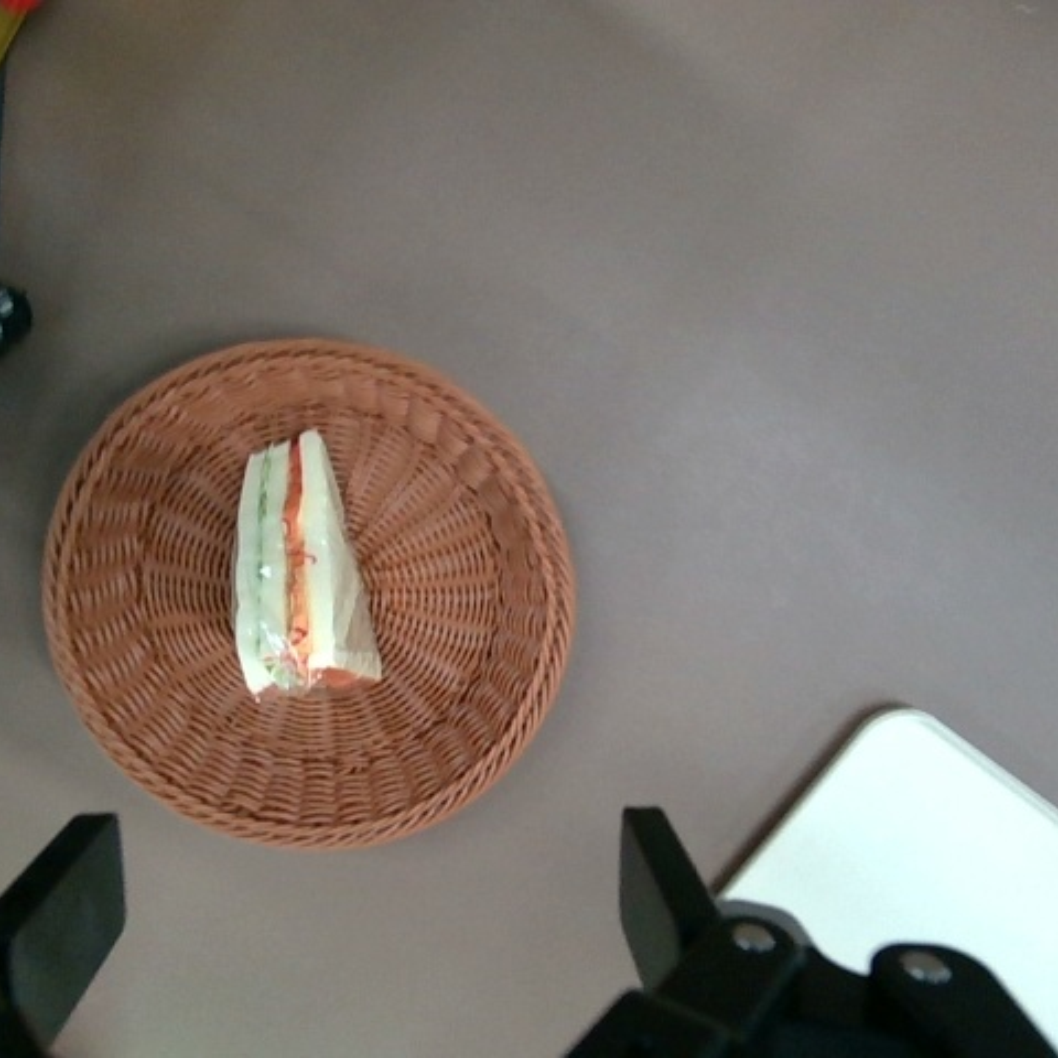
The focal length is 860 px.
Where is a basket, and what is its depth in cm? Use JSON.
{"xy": [433, 728], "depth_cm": 53.6}
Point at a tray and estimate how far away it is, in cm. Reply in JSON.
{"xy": [973, 860], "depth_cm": 57.6}
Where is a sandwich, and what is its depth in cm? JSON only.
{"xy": [300, 569], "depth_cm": 43.3}
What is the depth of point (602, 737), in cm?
55.5
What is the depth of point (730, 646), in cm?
54.5
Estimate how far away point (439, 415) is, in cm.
46.9
